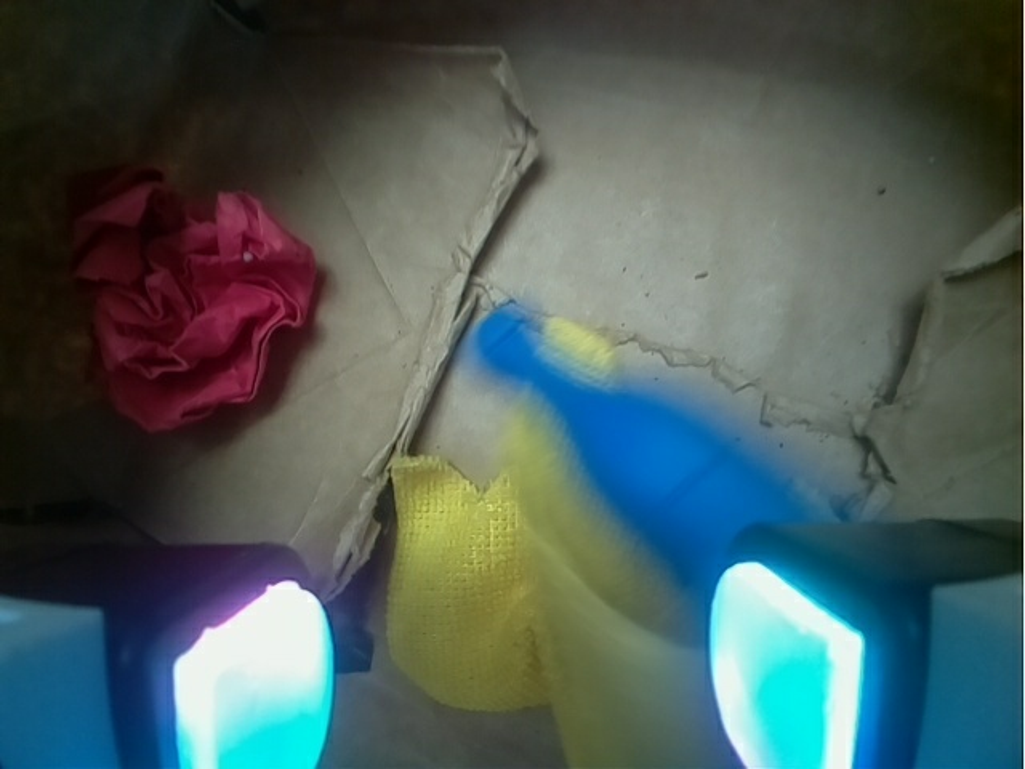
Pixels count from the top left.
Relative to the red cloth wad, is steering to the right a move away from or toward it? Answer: away from
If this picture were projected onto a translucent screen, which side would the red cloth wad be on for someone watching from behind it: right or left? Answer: right
